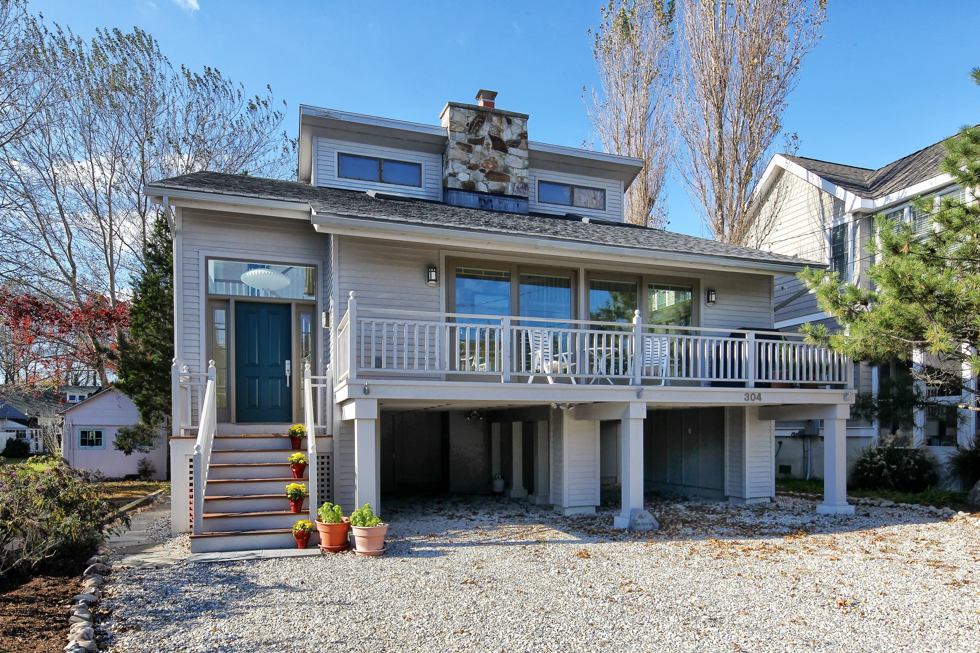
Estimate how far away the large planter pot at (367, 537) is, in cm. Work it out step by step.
Edges: (351, 529), (387, 529)
Real size ≈ 37.6 cm
Size in pixels = 387 - 351 = 36 px
Focal length ≈ 650 px
Distance from the camera = focal length · real size / size in pixels = 650 · 37.6 / 36 = 678.9 cm
